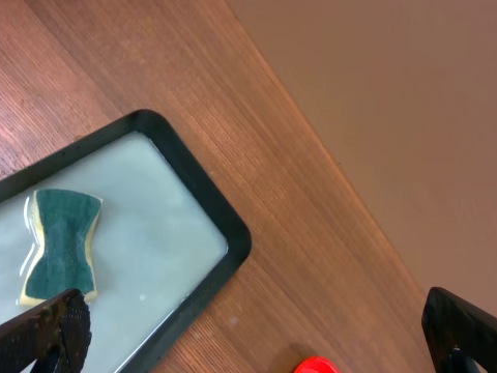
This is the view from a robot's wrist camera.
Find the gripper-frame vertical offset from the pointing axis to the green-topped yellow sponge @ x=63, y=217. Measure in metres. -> 0.068 m down
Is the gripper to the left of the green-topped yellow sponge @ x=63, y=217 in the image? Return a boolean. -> false
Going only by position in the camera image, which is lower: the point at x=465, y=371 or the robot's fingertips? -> the point at x=465, y=371
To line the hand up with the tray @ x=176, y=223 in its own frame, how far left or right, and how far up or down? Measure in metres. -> 0.085 m left, 0.119 m down
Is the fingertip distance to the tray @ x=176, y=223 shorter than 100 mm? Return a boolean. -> false
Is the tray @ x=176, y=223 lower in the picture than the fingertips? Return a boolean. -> false
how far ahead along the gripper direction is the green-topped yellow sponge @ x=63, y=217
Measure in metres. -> 0.162 m
